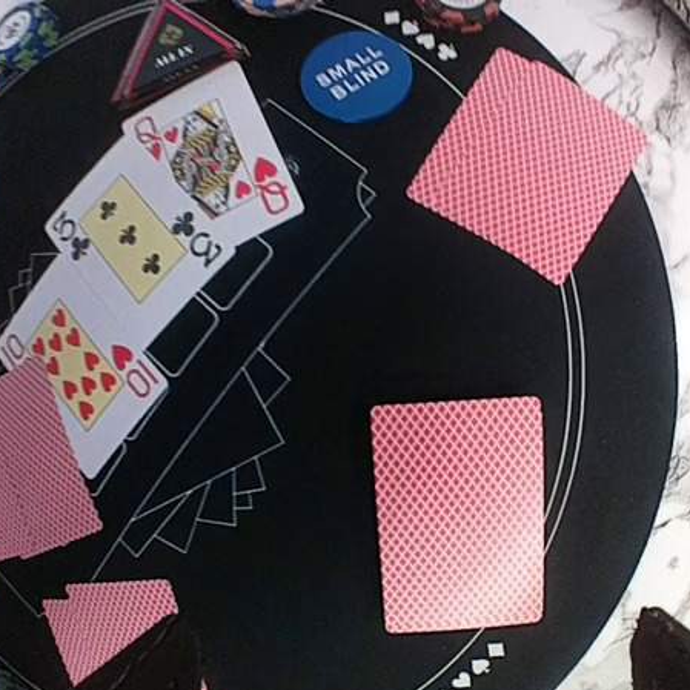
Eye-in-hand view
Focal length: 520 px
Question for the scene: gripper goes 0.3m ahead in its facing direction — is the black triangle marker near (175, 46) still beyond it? No.
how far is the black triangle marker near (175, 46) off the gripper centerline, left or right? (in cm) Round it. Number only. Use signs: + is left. +11
